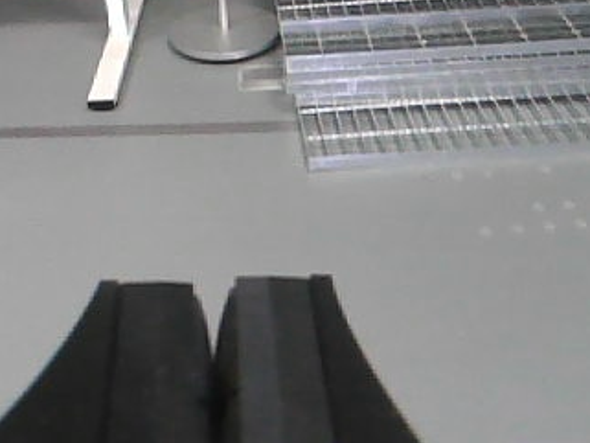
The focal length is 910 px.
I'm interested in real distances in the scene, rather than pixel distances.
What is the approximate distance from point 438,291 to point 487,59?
606 mm

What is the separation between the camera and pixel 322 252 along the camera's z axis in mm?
1537

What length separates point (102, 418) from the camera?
11.1 cm

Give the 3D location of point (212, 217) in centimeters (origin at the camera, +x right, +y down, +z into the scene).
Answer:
(-14.7, -0.6, 161.6)

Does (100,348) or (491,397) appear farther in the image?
(491,397)

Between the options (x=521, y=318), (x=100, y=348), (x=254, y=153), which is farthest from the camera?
(x=254, y=153)

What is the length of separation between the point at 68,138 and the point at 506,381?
38.88 inches

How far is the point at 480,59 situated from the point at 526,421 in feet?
2.702

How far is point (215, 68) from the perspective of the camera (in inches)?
80.53

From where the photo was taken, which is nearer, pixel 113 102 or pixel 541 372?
pixel 541 372

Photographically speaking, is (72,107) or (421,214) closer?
(421,214)

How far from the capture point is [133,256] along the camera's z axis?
1536mm

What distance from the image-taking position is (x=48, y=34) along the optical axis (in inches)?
87.33

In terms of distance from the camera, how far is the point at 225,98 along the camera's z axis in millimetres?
1946

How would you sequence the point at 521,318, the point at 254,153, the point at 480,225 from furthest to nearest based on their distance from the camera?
1. the point at 254,153
2. the point at 480,225
3. the point at 521,318

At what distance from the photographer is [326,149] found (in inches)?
69.90

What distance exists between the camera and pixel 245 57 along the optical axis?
206.7 cm

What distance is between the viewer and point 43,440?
10.6 cm

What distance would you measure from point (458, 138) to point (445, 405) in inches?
25.83

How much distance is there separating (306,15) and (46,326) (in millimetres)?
882

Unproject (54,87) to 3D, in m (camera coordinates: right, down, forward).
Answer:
(-0.544, -0.301, 2.003)

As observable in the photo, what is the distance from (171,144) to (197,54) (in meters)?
0.351

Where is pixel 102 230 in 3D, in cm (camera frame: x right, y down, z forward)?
(-34.0, 1.8, 159.3)
